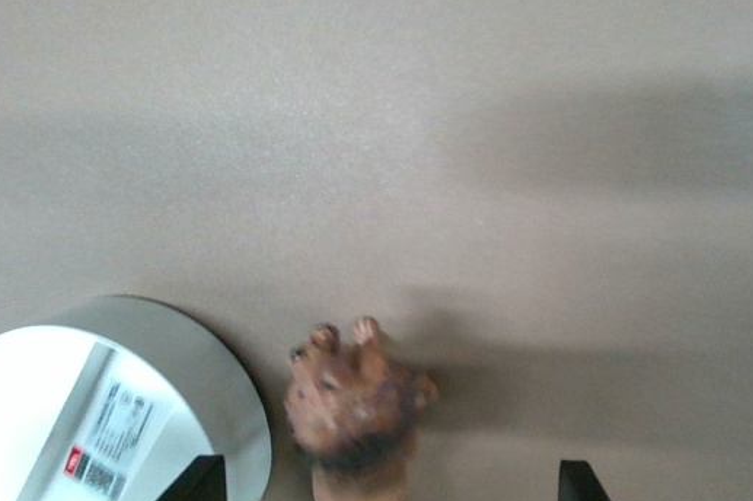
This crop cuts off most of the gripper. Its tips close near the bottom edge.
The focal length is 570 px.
In the gripper's own frame, where vertically is the reddish-brown lion statue near column 353, row 450 compared with the gripper's line of pointing?
Up 2.1 cm.
How far left/right, up/down and in/out from the fingertips is the label near column 105, row 434?
Left 10.8 cm, up 0.2 cm and forward 4.2 cm.
